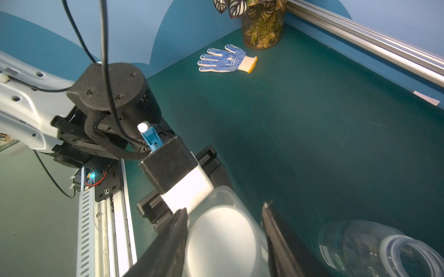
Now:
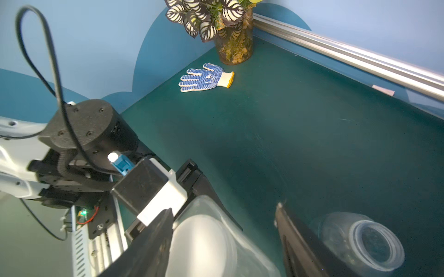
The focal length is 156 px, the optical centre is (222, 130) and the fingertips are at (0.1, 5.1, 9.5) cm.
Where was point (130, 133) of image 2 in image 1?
[155, 105]
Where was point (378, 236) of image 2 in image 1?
[419, 256]
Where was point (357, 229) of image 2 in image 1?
[395, 244]
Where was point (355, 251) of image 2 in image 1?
[386, 266]
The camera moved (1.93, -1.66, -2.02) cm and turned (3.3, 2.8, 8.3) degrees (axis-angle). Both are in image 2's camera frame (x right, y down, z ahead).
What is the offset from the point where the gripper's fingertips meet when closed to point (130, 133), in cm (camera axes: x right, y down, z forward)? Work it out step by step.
In image 1: (155, 105)
Lens distortion: small, but non-square pixels can throw off triangulation
Depth by eye ≈ 21.3 cm
Right of the camera = (x - centre x) * depth / focal length = (130 - 222) * 21.3 / 156 = -12.6 cm
Down from the camera = (y - centre y) * depth / focal length = (133 - 130) * 21.3 / 156 = 0.4 cm
From the fingertips = (right, down, depth) - fingertips = (-12.6, 0.4, 21.3) - (0.1, 5.1, 9.5) = (-12.7, -4.7, 11.8) cm
Would closing now pinch that exact spot? no
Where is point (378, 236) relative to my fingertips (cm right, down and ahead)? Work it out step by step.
In image 1: (419, 256)
Lens distortion: small
With the camera's turn undone = (419, 256) rotated by (-3.3, -2.8, -8.3) degrees = (424, 234)
Shift in x = 424 - 378 = 46 px
Pixels from centre = 424 - 222 = 202 px
Depth = (focal length * move right - pixels from centre * move ahead) / shift = (156 * 1.93 - 202 * (-2.02)) / 46 = (301.08 - (-408.04)) / 46 = 709.12 / 46 = 15.4 cm
Right of the camera ≈ 15.4 cm
Down from the camera ≈ 9.9 cm
From the fingertips = (right, down, depth) - fingertips = (15.4, 9.9, 15.4) - (0.1, 5.1, 9.5) = (15.3, 4.8, 5.9) cm
Would closing now pinch that exact spot? no
